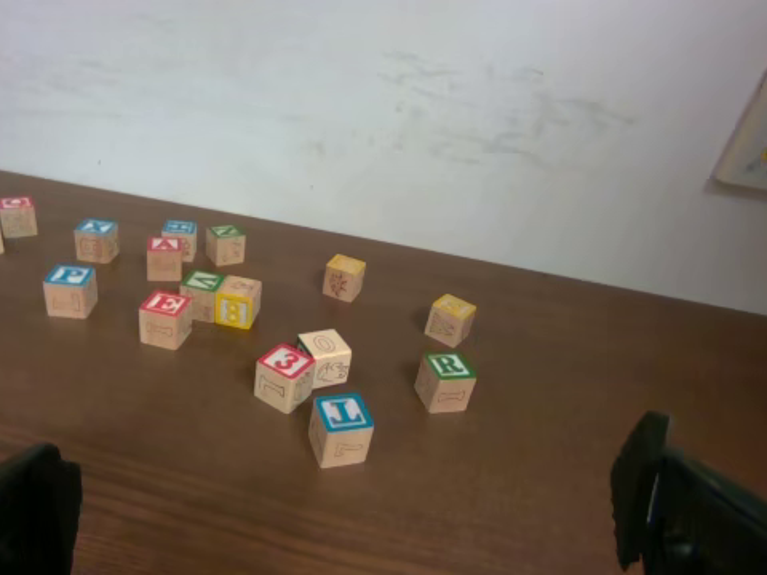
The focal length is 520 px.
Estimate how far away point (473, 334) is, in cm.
47.6
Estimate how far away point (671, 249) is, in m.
0.586
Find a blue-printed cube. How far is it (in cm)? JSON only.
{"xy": [72, 285], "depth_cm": 39.6}
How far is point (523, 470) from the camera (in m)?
0.338
